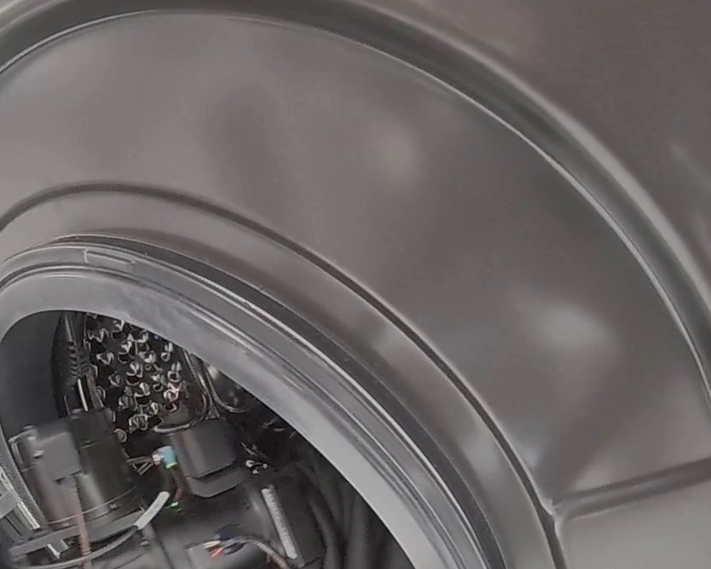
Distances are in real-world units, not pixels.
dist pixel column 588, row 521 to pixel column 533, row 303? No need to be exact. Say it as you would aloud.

Five centimetres.

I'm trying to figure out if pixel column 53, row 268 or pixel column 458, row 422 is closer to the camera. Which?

Pixel column 458, row 422.

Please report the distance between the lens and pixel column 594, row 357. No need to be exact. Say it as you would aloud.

Eight centimetres.

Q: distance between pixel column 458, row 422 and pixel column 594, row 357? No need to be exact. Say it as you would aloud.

Three centimetres.

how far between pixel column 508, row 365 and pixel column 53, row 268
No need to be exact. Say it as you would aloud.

Fourteen centimetres.

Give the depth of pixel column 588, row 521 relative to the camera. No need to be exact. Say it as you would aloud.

Nine centimetres.

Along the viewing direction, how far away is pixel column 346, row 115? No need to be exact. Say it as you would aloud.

Eight centimetres.

